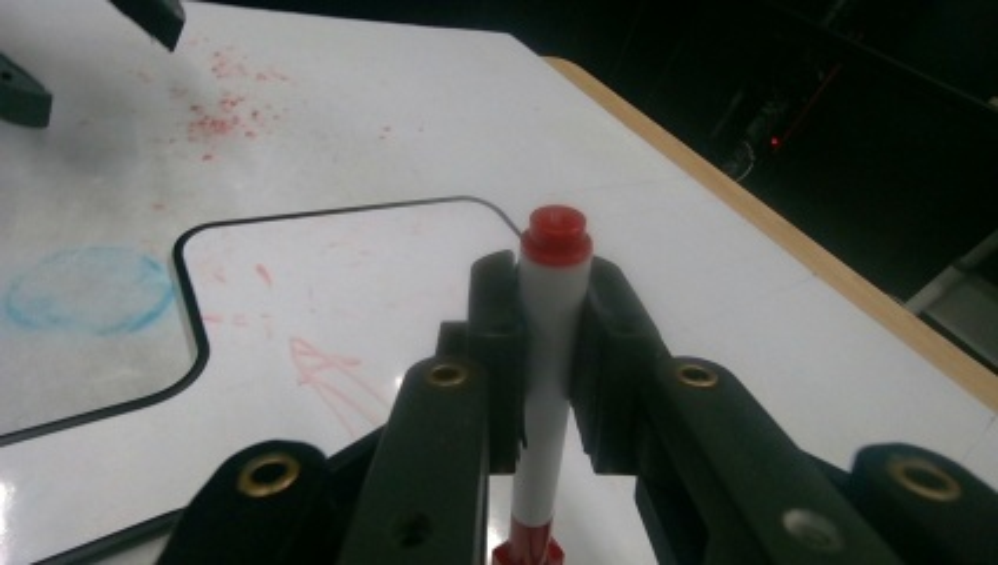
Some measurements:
Which one is closer up, the red cap at (556, 243) or the red scribble at (321, 366)? the red cap
what is distance between the red cap at (556, 243) and the red scribble at (321, 366)
No need to be exact. 5 inches
